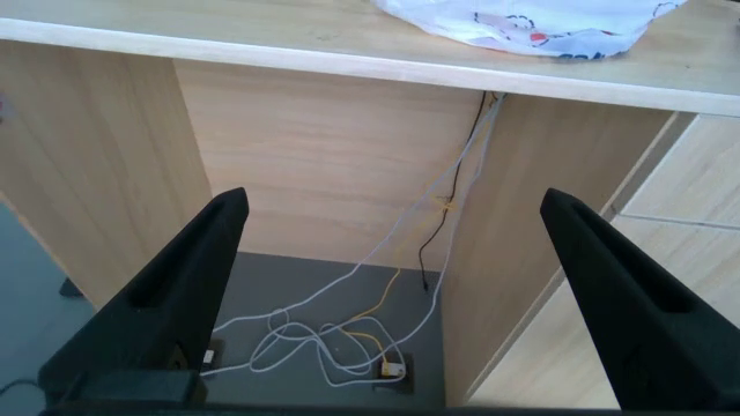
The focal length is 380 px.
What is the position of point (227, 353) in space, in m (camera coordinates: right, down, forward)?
(-0.419, 0.404, 1.136)

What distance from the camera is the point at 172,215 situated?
0.963 metres

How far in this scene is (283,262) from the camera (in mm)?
1333

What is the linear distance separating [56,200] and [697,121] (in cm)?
84.3

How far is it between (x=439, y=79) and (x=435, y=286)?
1038 millimetres

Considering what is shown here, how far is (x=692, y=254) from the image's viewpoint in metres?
0.473

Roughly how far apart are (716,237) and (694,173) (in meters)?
0.118

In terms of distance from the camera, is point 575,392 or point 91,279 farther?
point 575,392

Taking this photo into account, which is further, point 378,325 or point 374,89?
point 378,325

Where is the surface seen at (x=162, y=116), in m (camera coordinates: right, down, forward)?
(-0.470, -0.226, 0.873)

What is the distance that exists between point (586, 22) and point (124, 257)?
0.872 metres

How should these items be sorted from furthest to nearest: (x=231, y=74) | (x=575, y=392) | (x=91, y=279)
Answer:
1. (x=231, y=74)
2. (x=575, y=392)
3. (x=91, y=279)

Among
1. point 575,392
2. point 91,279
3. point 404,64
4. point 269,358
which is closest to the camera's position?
point 404,64

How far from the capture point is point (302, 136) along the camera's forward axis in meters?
1.005

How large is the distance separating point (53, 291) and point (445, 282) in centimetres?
123.3

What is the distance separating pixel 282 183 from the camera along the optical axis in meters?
1.126

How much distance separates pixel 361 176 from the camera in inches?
42.62

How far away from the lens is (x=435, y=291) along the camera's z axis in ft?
4.164

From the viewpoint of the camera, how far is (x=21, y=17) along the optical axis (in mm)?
337

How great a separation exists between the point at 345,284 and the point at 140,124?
0.756 meters

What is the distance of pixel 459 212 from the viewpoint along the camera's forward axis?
1122 mm

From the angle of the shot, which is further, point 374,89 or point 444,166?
point 444,166

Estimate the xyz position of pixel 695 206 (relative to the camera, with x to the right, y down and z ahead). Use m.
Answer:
(0.352, -0.010, 0.417)
